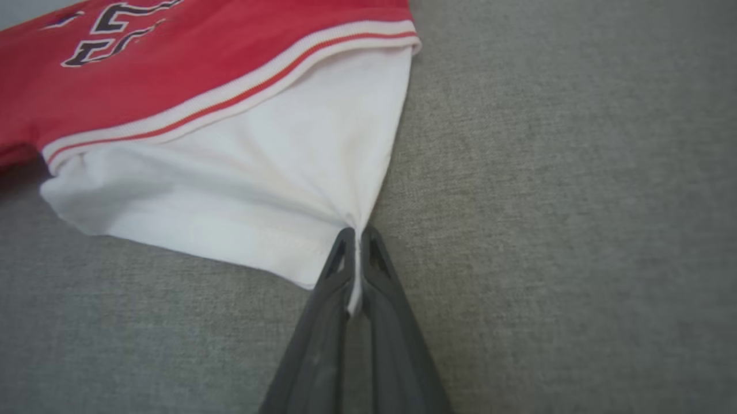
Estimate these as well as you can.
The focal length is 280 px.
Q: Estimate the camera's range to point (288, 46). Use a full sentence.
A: In camera coordinates, point (288, 46) has a depth of 127 millimeters.
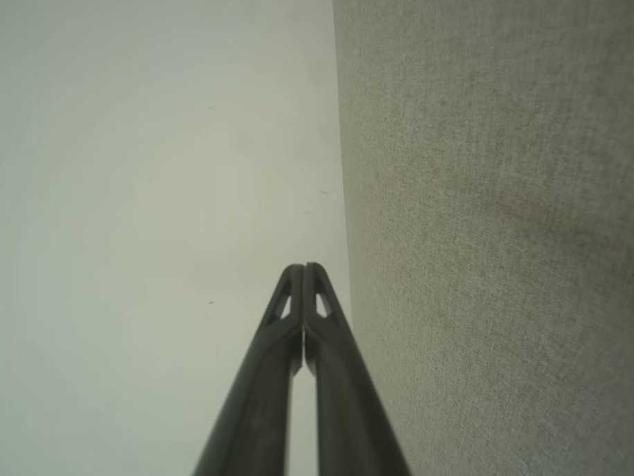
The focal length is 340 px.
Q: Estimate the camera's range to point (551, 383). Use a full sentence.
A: In camera coordinates, point (551, 383) has a depth of 135 millimeters.
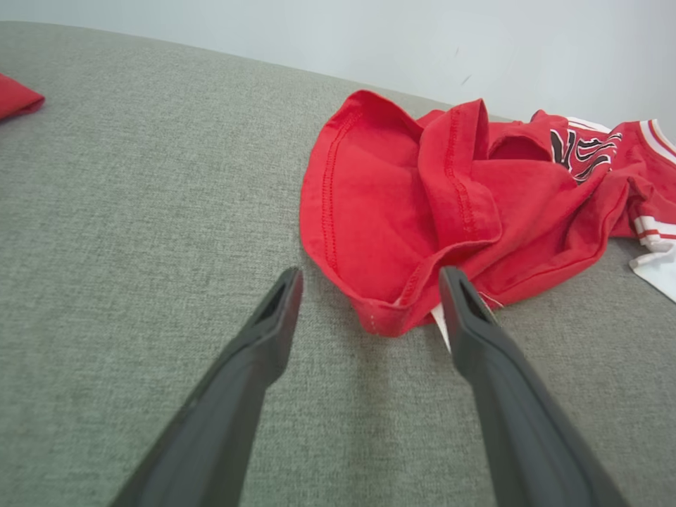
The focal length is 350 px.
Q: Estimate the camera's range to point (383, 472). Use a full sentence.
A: In camera coordinates, point (383, 472) has a depth of 121 millimeters.
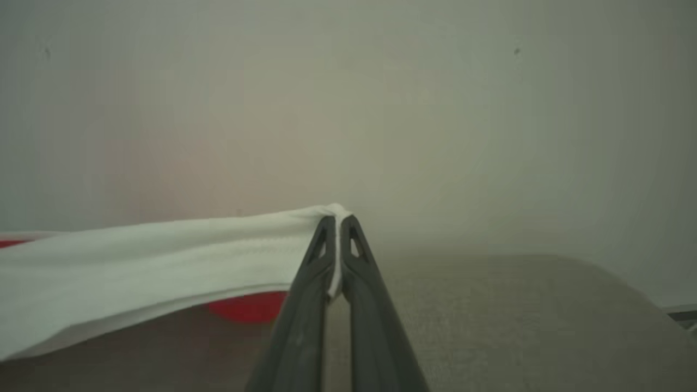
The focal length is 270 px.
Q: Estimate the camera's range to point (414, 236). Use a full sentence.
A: In camera coordinates, point (414, 236) has a depth of 439 millimeters.
